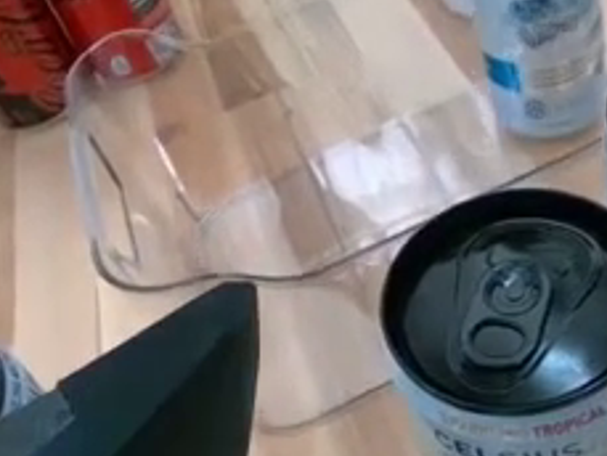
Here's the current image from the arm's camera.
The real-world distance between the spot at column 290, row 75 and the spot at column 266, row 64 is approximately 0.9 inches.
The camera sees the spot at column 369, row 152 at a depth of 17.6 inches.
The camera is separated from the spot at column 226, row 263 by 16.7 inches.
From the lens, the spot at column 290, row 75 is about 20.4 inches away.
The camera is separated from the spot at column 245, row 391 by 3.9 inches.
The depth of the spot at column 266, row 64 is 21.0 inches.
The vector from the spot at column 178, row 43 to the spot at column 226, row 263 has a length of 8.1 inches.
From the viewpoint of this photo, the spot at column 178, row 43 is 22.4 inches away.
